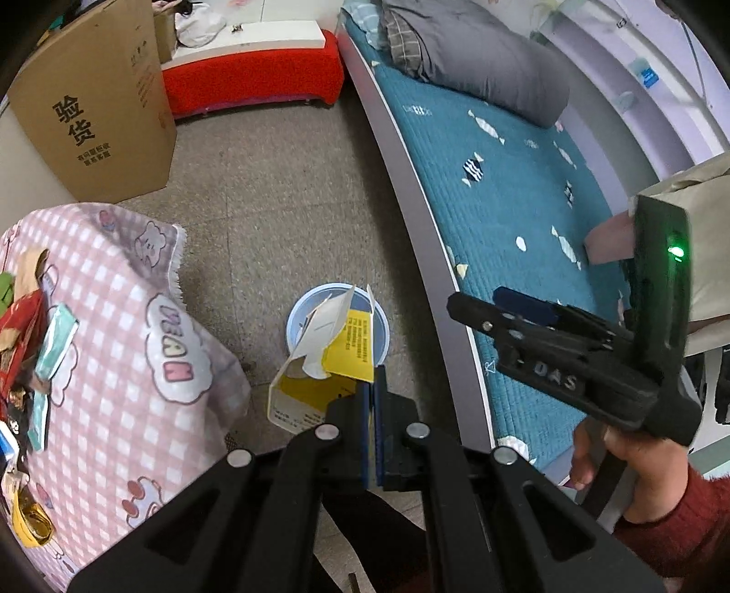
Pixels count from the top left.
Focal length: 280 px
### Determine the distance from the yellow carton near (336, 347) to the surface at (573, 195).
123.2 cm

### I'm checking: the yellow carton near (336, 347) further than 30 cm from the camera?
No

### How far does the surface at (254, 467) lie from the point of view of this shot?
6.3 cm

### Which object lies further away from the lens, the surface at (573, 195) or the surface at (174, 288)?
The surface at (573, 195)

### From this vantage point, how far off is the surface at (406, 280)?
102.1 cm

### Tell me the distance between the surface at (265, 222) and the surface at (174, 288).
56.9 cm

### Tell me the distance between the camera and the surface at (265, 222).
93.0 cm

